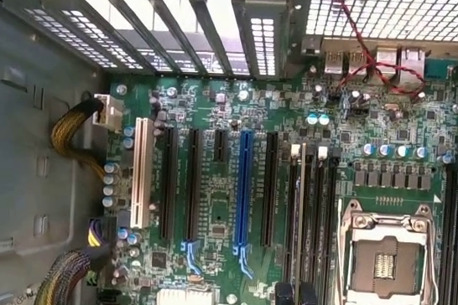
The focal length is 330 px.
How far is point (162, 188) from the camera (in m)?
0.260
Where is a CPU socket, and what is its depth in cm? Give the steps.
Position in the image: (386, 262)
Edges: (348, 264), (433, 262)
Apparent size = sqrt((433 - 348)^2 + (264 - 262)^2) = 85 px
Physical size: about 6.8 cm
Depth = focal length * physical size / apparent size = 330 * 6.8 / 85 = 26.4 cm
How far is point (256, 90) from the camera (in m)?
0.266
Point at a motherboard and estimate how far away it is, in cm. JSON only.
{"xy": [218, 212], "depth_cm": 26.9}
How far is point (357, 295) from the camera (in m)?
0.261
